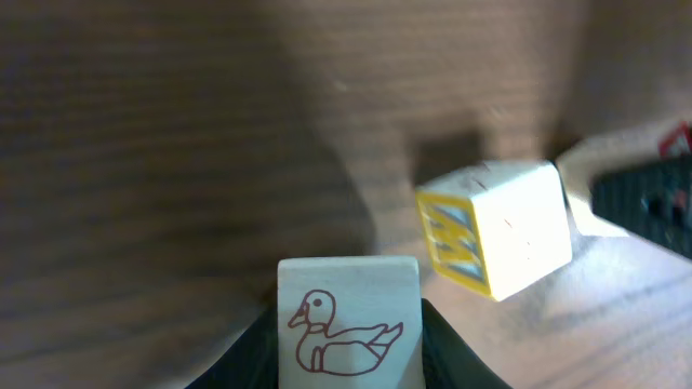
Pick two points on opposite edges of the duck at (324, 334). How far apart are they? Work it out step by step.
Physical span ≈ 2.2 cm
Edge pixels: (290, 320), (384, 359)
Span in the image = √((384 - 290)² + (359 - 320)²) = 102 px
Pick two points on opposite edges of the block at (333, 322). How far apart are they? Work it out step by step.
Physical span ≈ 3.1 cm
Edge pixels: (278, 322), (421, 322)
Span in the image = 421 - 278 = 143 px
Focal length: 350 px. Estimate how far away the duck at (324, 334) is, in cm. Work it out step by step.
Depth = focal length · physical span / span in the image = 350 · 2.2 / 102 = 7.5 cm
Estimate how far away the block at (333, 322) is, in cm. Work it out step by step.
Depth = focal length · physical span / span in the image = 350 · 3.1 / 143 = 7.6 cm
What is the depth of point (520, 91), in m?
0.130
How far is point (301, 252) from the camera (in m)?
0.103
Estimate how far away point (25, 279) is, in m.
0.079
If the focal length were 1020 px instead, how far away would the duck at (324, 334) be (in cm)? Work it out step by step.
Depth = focal length · physical span / span in the image = 1020 · 2.2 / 102 = 22.0 cm
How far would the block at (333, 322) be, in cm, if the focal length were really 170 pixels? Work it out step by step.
Depth = focal length · physical span / span in the image = 170 · 3.1 / 143 = 3.7 cm
